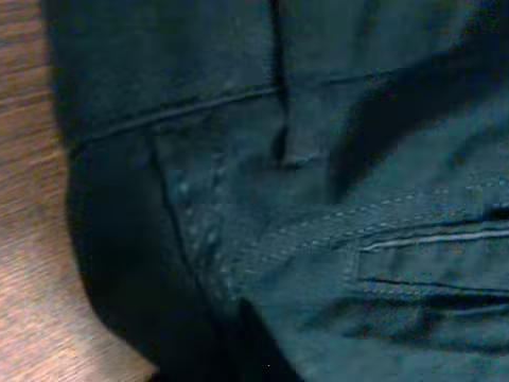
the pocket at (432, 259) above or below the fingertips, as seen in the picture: above
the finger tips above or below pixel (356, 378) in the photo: above
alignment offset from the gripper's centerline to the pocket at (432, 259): 10.0 cm right, 2.8 cm down
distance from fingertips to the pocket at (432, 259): 12.3 cm
